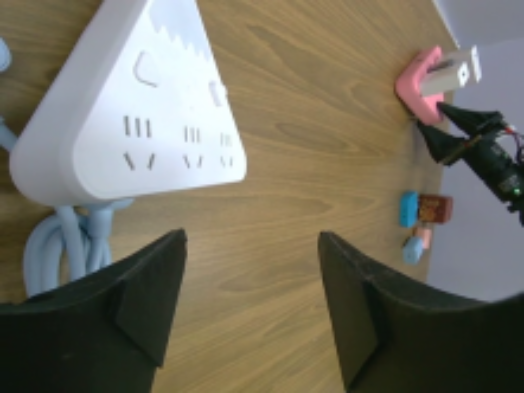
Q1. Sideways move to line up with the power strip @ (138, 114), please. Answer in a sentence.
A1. Taken left-right from the claw, the power strip @ (138, 114) is located 1.8 inches to the left.

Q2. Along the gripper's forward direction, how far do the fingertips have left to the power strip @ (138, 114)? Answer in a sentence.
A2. Along the gripper's pointing direction, the power strip @ (138, 114) lies ahead of the fingertips by 1.1 inches.

